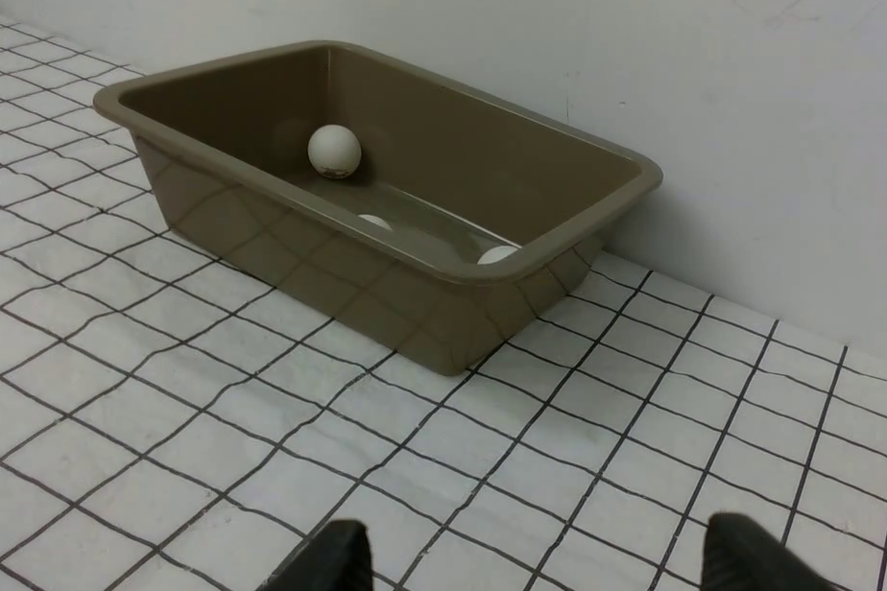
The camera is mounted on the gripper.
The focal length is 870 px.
| the white ball at <332, 141> z distance from camera | 0.658 m |
| the white ball at <332, 141> grip opening | 0.039 m |
